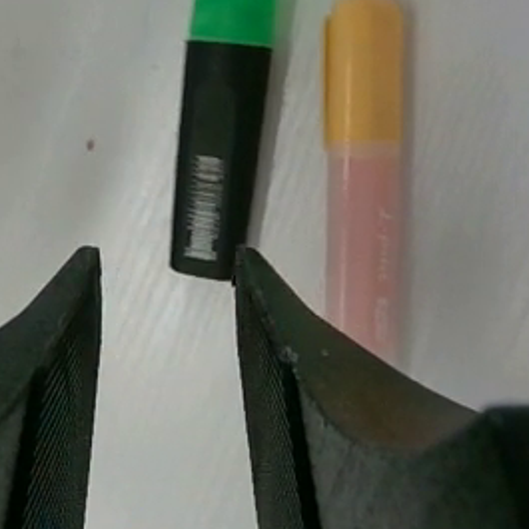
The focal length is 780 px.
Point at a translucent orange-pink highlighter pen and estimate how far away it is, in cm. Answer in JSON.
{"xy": [364, 44], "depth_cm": 21.7}
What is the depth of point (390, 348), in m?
0.227
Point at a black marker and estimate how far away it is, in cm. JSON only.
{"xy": [234, 4], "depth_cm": 23.3}
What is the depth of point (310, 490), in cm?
6.7
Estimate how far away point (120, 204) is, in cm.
26.4
